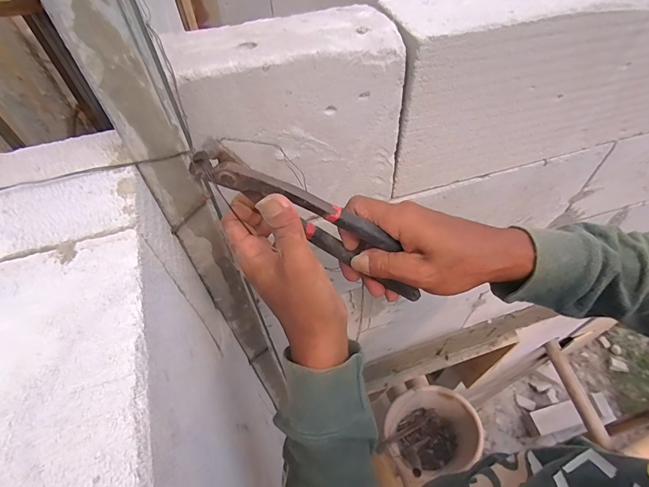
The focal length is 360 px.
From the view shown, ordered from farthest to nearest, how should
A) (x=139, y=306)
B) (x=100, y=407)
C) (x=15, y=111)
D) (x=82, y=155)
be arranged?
(x=15, y=111)
(x=82, y=155)
(x=139, y=306)
(x=100, y=407)

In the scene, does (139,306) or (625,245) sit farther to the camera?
(625,245)

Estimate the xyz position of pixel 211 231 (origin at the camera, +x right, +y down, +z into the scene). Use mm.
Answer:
(-95, -10, 303)

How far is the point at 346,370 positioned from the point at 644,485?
21.7cm

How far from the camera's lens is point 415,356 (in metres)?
1.026

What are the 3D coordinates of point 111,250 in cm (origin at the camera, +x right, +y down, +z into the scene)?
(-11.5, 0.4, 19.4)

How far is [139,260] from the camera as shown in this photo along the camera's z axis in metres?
0.193

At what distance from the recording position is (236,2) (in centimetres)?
142.9

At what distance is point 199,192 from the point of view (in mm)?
269

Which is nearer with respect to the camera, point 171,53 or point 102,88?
point 102,88

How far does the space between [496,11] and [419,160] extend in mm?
157

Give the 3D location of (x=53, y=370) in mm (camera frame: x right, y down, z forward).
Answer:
(-118, 55, 156)

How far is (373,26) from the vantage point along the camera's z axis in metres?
0.326

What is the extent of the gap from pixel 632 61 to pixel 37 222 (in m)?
0.580

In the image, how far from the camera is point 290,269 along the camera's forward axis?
0.786ft

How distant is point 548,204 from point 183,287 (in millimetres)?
585

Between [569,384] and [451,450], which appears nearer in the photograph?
[451,450]

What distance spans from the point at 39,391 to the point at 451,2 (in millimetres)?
428

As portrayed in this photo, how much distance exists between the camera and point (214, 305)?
0.384 metres

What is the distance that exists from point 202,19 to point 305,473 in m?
1.625

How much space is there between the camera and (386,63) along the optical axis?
32.1cm

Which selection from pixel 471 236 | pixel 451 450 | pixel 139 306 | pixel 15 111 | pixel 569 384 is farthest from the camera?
pixel 569 384

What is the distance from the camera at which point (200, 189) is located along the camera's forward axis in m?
0.268
